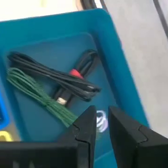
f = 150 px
range the spot at pixel 54,23 to the wide blue tray at 122,74: 142mm
the wide blue tray at 122,74 camera distance: 269mm
Distance (the spot at pixel 9,131, the spot at pixel 107,152): 178mm
further back: the spot at pixel 122,141 or the spot at pixel 107,152: the spot at pixel 107,152
less depth (the spot at pixel 9,131 vs the spot at pixel 19,70): the spot at pixel 9,131
the spot at pixel 104,15 depth value: 254mm
the spot at pixel 52,83 distance from viewpoint: 261mm
estimated depth of the spot at pixel 54,23: 235mm
